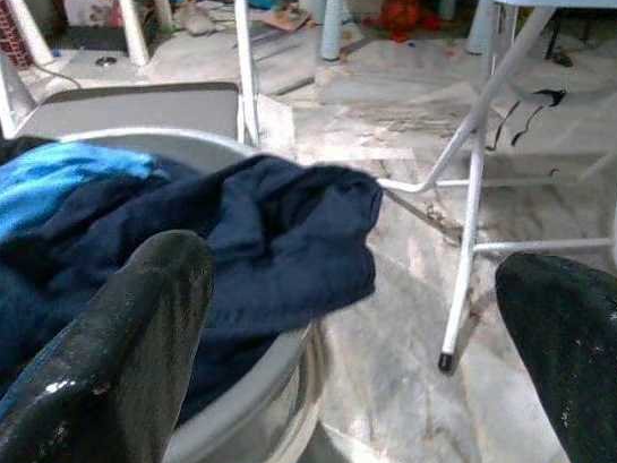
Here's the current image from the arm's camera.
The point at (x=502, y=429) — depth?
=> around 33.1 inches
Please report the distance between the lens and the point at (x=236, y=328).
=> around 9.9 inches
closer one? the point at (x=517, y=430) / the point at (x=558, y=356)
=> the point at (x=558, y=356)
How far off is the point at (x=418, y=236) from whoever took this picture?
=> around 47.4 inches
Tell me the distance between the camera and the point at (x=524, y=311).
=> around 3.5 inches
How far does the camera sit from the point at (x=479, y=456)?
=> around 31.8 inches
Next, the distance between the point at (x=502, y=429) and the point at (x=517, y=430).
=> around 1.2 inches
